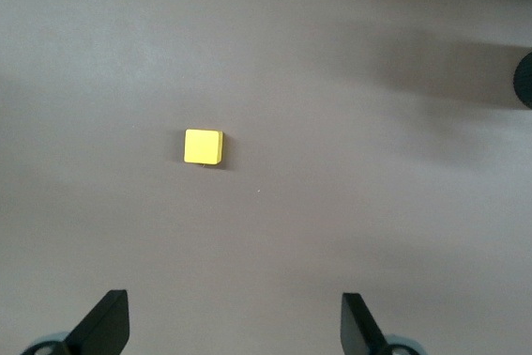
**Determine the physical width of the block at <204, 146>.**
Measured across, the block at <204, 146> comes to 6.0 centimetres.

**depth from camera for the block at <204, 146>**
From the viewpoint of this photo, the block at <204, 146> is 54.5 centimetres away.

